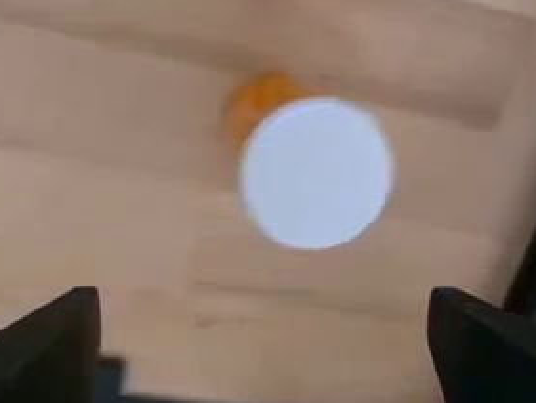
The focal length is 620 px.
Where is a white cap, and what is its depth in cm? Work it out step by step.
Location: (317, 174)
Endpoints: (317, 98), (317, 249)
Size in pixels = 249 - 98 = 151 px
Real size ≈ 4.4 cm
Distance = focal length * real size / size in pixels = 620 * 4.4 / 151 = 18.1 cm
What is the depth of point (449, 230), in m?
0.264
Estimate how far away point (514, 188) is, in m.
0.260
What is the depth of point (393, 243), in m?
0.264
